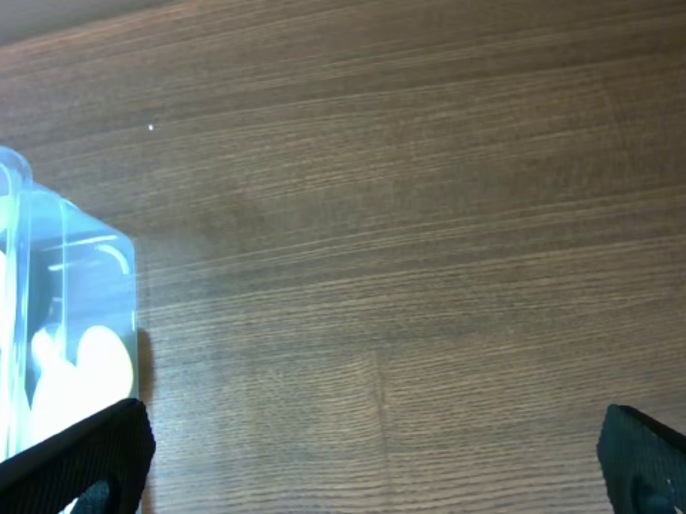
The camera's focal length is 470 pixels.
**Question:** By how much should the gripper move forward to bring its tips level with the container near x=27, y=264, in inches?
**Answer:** Roughly 7.1 in

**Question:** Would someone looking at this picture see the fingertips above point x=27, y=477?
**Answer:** Yes

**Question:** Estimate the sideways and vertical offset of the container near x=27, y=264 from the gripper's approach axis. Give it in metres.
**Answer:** Left: 0.214 m, then down: 0.051 m

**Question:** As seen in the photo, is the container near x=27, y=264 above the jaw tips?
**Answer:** Yes

